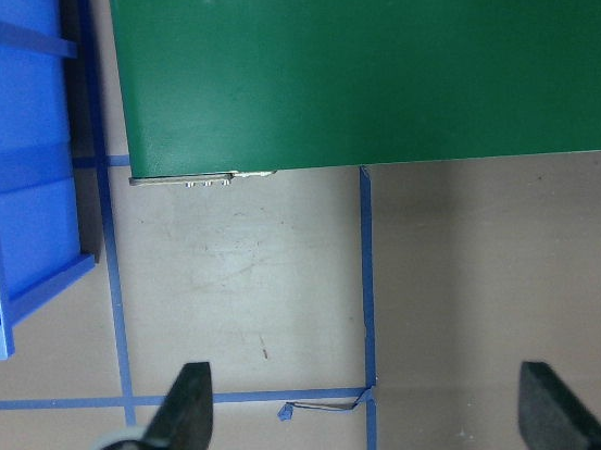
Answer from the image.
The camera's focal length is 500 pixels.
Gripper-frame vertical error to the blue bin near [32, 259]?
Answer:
0.8 inches down
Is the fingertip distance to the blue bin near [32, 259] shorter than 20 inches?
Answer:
yes
